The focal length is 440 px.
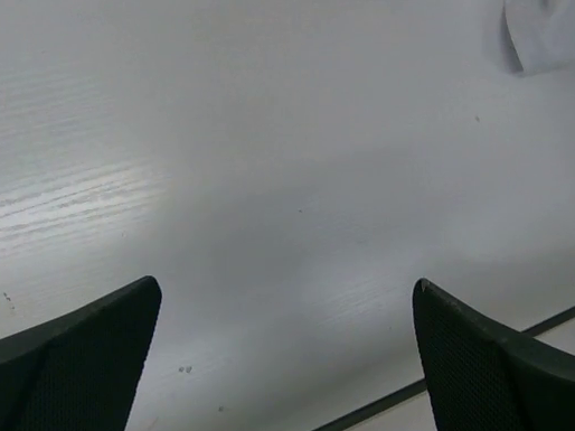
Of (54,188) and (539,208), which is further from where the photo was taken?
(539,208)

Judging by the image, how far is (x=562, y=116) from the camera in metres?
0.395

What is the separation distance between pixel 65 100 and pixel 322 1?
192mm

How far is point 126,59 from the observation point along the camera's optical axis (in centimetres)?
29.2

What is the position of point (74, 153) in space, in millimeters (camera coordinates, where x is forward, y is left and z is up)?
(283, 135, 39)

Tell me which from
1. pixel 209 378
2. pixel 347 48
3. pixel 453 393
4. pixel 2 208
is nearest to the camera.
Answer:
pixel 453 393

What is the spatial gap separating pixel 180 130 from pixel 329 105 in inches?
4.34

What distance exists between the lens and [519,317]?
384 millimetres

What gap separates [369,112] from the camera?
340 mm

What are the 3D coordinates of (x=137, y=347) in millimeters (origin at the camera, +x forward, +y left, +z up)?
(129, 44, -39)

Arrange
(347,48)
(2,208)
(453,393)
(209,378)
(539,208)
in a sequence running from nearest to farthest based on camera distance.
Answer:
(453,393) → (2,208) → (209,378) → (347,48) → (539,208)

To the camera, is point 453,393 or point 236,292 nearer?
point 453,393

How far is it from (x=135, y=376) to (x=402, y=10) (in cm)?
33.0

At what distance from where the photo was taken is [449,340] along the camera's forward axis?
0.108m

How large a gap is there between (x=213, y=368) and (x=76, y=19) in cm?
24.6

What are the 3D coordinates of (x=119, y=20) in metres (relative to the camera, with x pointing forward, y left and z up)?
(0.290, 0.108, 0.125)

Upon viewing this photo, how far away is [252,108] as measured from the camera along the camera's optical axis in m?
0.314

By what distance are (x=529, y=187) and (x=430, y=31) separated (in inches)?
6.38

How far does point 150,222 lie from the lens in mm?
296

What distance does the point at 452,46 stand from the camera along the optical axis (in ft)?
1.184

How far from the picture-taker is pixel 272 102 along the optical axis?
318 millimetres

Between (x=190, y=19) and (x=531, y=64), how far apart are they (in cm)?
28.0

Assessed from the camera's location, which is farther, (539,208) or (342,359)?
(539,208)
